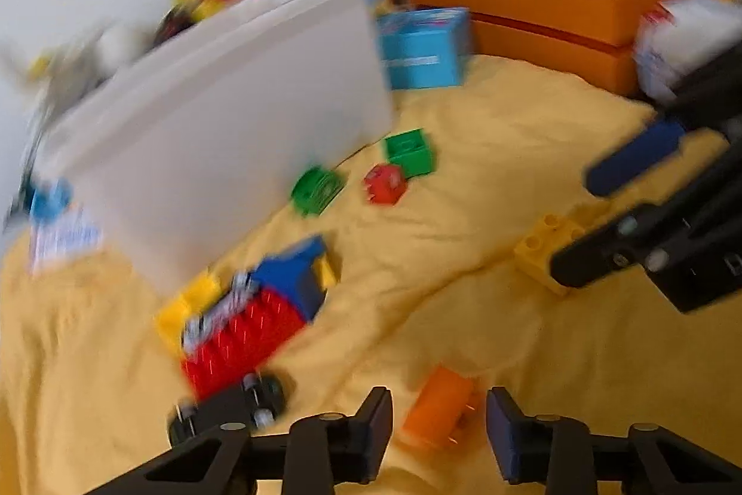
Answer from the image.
Longest visible extent of the orange brick? I need it in cm. 3.9 centimetres.
Give me the width of the orange brick, please. I need it in cm. 2.2 centimetres.
